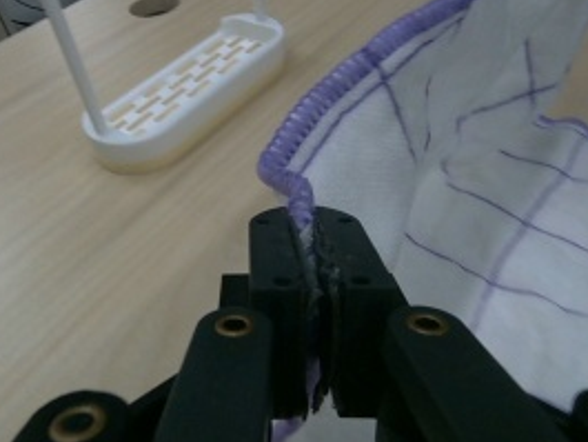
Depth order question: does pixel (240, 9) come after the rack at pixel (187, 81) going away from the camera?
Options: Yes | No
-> Yes
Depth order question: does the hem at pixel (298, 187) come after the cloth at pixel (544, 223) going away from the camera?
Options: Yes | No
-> No
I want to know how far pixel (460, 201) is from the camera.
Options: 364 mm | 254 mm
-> 254 mm
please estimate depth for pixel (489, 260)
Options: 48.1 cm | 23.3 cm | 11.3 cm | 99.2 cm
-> 23.3 cm
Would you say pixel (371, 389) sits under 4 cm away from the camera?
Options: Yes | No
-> No
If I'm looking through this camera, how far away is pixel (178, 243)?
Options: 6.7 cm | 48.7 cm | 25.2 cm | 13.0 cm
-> 25.2 cm
